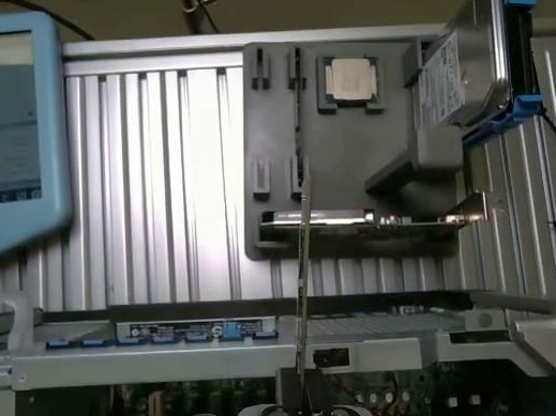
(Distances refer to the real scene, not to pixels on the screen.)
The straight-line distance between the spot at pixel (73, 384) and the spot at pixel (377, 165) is thirty-two centimetres.
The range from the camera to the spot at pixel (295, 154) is forty-one centimetres.
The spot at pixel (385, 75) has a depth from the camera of forty-three centimetres.
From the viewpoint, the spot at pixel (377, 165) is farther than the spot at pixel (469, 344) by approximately seventeen centimetres.
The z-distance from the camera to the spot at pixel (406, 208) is forty-one centimetres.
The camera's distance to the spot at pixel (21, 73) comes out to thirty-nine centimetres.
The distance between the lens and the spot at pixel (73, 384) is twenty-two centimetres.
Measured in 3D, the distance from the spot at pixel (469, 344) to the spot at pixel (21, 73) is forty-three centimetres.
